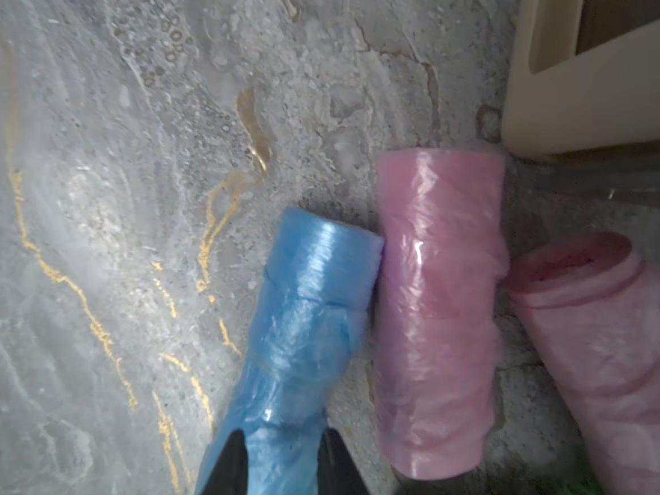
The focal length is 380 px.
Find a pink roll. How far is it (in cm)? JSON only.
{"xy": [441, 188], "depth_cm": 12.2}
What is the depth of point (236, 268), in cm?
14.8
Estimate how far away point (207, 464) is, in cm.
14.5
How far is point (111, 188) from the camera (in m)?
0.144
